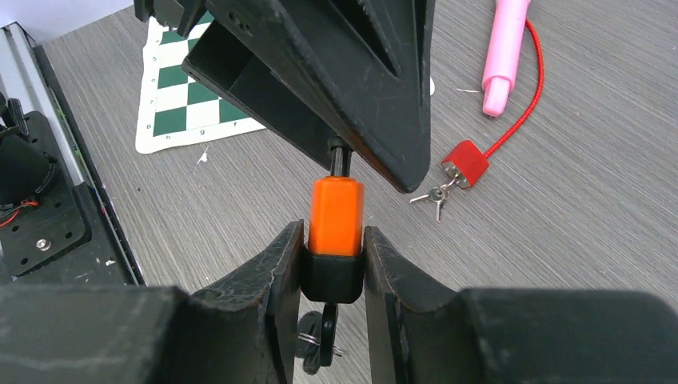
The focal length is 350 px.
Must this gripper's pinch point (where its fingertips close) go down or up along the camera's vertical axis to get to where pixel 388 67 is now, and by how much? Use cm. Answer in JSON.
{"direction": "up", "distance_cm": 5.4}

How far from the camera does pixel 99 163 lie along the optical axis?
14.44 inches

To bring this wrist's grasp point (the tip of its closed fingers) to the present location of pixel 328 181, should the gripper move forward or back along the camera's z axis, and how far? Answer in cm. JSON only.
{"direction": "back", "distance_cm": 3.2}

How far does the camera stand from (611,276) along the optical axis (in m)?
0.276

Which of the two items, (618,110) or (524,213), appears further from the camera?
(618,110)

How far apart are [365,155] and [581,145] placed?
1.066ft

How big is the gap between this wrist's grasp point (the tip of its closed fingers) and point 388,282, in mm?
68

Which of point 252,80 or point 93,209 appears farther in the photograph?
point 93,209

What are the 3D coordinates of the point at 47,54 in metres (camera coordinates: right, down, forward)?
(-0.396, -0.188, 0.463)

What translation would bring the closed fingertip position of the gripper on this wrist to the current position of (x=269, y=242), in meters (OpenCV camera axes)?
(-0.061, 0.027, 0.161)

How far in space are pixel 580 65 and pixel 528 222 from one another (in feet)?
0.707

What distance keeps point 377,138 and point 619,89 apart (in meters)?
0.399

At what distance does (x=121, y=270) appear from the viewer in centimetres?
30.6

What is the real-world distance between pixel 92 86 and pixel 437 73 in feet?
1.382

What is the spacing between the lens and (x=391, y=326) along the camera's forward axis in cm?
6.2

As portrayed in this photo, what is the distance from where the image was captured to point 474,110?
0.365 metres

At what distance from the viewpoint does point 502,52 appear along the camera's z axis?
362 mm

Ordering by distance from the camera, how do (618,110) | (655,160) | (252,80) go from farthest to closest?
(618,110)
(655,160)
(252,80)

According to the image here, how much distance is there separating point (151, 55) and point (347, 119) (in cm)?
45.0

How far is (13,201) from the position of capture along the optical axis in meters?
0.323

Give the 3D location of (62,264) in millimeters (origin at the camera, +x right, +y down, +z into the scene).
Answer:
(-253, 65, 311)

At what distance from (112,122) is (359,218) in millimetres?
396

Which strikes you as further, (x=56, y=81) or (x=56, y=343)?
(x=56, y=81)

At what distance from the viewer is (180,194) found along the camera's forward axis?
34.1cm

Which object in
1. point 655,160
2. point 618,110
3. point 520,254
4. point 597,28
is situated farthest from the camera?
point 597,28

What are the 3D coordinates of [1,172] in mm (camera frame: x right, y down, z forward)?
(-299, -18, 302)

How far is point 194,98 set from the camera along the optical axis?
40.0 centimetres
